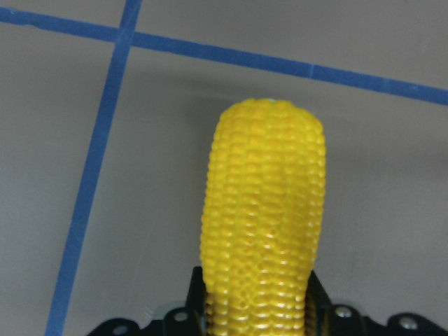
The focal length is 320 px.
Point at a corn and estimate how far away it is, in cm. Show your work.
Position in the image: (263, 206)
Edges: (203, 213), (320, 225)
Apparent span = √((320 − 203)² + (225 − 213)²) = 118 px
True span ≈ 5.0 cm
Depth = focal length × true span / apparent span = 320 × 5.0 / 118 = 13.6 cm
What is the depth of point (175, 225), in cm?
18.9
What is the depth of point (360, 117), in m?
0.196
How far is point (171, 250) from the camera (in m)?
0.187
